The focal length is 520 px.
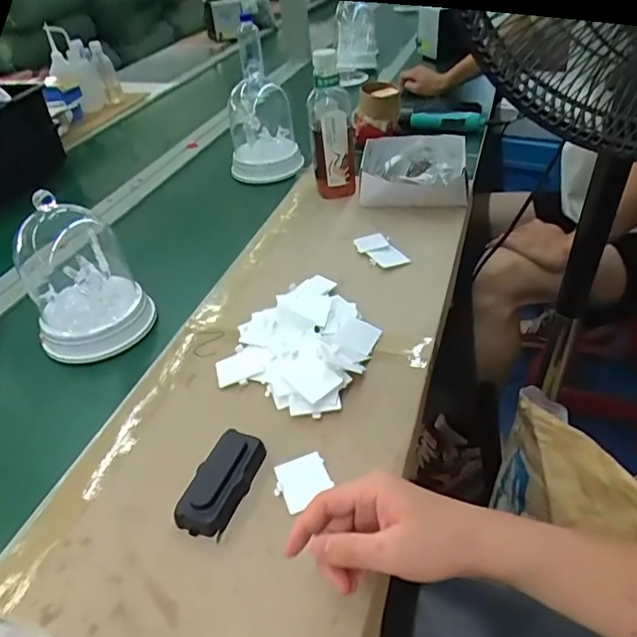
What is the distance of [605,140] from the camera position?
0.453 metres

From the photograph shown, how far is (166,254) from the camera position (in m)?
1.193

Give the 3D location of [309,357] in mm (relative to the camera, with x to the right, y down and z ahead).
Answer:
(-10, 44, 598)

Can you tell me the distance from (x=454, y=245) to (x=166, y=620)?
73.8 cm

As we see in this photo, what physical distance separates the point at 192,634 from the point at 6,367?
0.536 metres

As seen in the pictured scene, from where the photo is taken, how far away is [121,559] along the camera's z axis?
0.470 metres

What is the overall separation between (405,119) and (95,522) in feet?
3.302

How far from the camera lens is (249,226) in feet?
3.856

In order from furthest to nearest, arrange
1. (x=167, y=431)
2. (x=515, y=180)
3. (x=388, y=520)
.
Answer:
(x=515, y=180) → (x=167, y=431) → (x=388, y=520)

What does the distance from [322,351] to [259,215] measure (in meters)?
0.633

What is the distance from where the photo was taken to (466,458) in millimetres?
1102

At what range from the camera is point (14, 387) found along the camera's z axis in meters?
0.778

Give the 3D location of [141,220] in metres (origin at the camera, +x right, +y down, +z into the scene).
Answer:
(-0.391, -0.217, 1.151)

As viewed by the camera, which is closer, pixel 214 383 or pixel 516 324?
pixel 214 383

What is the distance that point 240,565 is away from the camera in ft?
1.480

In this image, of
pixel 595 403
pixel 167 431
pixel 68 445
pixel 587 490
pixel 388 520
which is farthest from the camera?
pixel 595 403

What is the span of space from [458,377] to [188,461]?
945mm

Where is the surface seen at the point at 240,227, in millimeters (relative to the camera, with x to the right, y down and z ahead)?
(-178, -207, 1179)

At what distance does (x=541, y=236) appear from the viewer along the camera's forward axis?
2.817 feet

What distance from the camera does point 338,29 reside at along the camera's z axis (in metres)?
1.617

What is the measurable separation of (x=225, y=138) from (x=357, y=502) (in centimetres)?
91.5

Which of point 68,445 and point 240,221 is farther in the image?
point 240,221

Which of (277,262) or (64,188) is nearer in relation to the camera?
(277,262)
